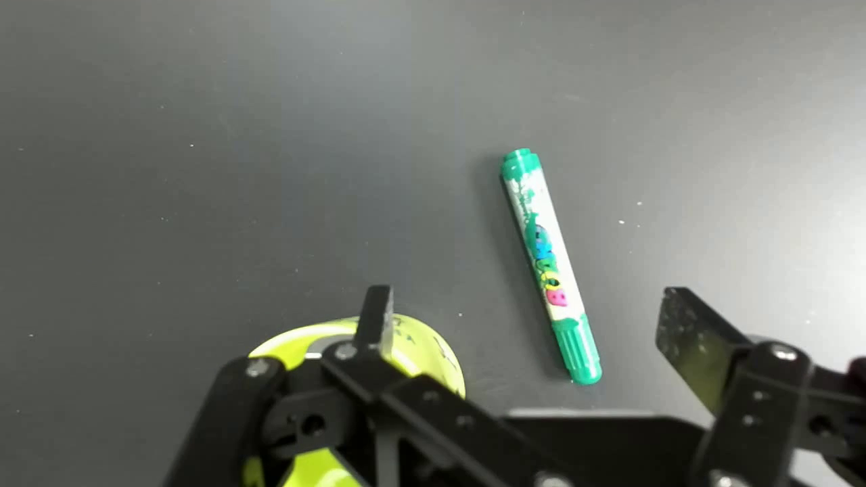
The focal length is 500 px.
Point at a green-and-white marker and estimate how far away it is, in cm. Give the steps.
Pixel: (547, 251)
Endpoints: (515, 150), (586, 385)
Size in pixels = √((586 − 515)² + (385 − 150)²) = 245 px
True size ≈ 12.1 cm
Depth = focal length × true size ÷ size in pixels = 500 × 12.1 ÷ 245 = 24.7 cm
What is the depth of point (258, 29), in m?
0.287
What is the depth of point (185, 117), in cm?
28.9
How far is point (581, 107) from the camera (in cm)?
26.1
